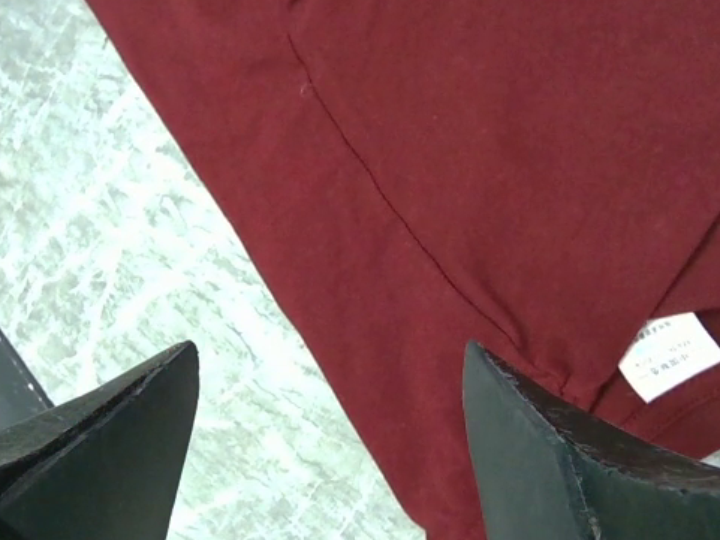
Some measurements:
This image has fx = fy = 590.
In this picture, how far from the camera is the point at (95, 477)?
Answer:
about 8.8 cm
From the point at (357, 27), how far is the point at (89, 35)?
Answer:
about 19.3 cm
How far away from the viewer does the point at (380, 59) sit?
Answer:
about 25.4 cm
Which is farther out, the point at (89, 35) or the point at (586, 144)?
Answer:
the point at (89, 35)
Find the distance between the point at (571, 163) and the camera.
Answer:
about 21.7 cm
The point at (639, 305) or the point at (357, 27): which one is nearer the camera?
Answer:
the point at (639, 305)
